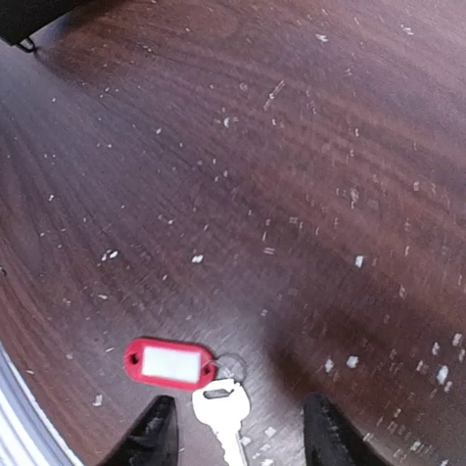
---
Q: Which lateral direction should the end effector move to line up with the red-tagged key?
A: Left.
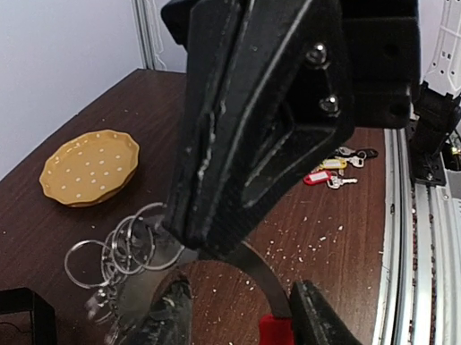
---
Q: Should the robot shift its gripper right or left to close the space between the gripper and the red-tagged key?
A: Right.
